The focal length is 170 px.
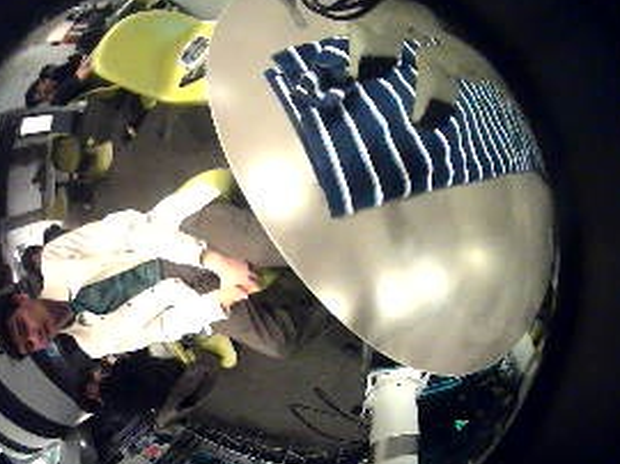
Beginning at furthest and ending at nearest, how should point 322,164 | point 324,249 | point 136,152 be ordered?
point 136,152, point 324,249, point 322,164

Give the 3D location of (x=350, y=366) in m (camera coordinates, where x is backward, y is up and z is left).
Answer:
(-1.099, -0.981, -0.376)

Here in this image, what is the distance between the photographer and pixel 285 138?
173mm

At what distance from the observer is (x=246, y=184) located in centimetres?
18.7

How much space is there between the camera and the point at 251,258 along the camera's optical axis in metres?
0.45

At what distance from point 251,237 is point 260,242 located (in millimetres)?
27

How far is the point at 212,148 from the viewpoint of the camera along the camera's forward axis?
938 millimetres

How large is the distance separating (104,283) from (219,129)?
1.772 ft

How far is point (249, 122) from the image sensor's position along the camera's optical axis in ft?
0.57

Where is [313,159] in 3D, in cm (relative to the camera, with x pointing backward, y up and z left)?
(-16.1, 6.8, -0.6)

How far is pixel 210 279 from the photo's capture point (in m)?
0.45

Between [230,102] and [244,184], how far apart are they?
110 millimetres

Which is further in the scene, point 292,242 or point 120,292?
point 120,292

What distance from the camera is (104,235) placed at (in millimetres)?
252

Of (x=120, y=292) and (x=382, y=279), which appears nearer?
(x=382, y=279)

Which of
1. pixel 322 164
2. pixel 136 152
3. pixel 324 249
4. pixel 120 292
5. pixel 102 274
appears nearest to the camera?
pixel 322 164

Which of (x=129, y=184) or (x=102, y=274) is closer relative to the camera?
(x=102, y=274)

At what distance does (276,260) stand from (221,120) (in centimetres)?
35.2

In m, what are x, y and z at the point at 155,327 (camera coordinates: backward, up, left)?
(-0.341, -0.304, 0.474)

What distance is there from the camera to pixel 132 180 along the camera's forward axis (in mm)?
1062

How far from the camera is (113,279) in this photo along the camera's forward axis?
26.7 centimetres

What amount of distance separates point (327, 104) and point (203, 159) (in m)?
1.14

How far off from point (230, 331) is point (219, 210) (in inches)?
15.44
